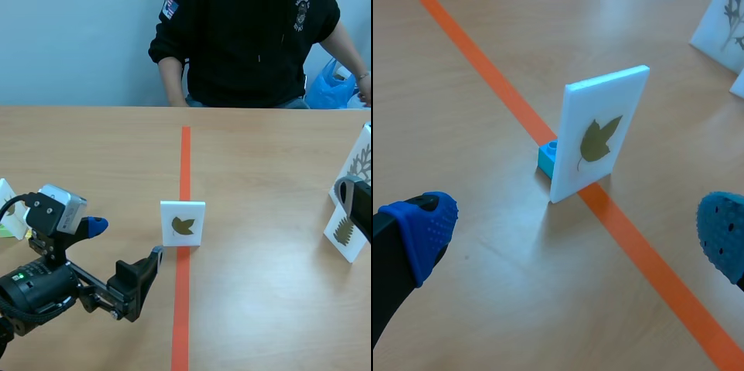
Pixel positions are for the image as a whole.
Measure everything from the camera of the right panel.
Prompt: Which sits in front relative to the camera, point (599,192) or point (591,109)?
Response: Point (591,109) is in front.

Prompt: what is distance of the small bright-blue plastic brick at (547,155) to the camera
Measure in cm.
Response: I'd say 21.8 centimetres.

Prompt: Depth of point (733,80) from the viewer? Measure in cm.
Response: About 36.2 centimetres from the camera.

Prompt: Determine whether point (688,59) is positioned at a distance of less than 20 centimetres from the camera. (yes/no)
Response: no

